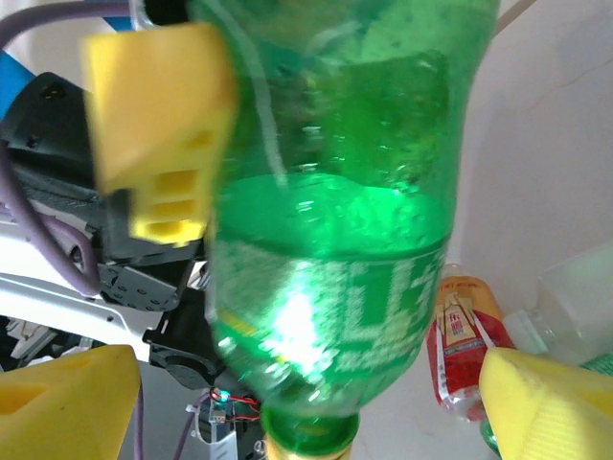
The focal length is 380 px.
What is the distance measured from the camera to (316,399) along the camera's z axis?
0.274 feet

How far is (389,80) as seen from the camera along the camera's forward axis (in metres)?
0.061

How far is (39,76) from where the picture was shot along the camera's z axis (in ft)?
0.616

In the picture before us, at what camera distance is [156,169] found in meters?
0.071

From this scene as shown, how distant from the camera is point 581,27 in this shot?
17.59 inches

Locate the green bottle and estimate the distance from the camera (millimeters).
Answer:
[335, 240], 65 millimeters

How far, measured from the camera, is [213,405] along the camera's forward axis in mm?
441

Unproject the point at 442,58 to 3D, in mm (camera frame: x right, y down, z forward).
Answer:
(23, -29, 64)

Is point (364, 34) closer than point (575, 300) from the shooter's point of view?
Yes

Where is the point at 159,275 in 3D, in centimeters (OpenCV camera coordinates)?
(-9.2, 2.9, 23.8)

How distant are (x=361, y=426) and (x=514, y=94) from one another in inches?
16.34

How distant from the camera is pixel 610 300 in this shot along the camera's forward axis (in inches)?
8.56

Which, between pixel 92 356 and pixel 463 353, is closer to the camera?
pixel 92 356

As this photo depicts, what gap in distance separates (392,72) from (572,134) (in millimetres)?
399

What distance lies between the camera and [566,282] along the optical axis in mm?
238

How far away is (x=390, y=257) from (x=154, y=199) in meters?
0.049

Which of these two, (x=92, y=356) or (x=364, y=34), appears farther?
(x=92, y=356)

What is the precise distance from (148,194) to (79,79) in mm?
469
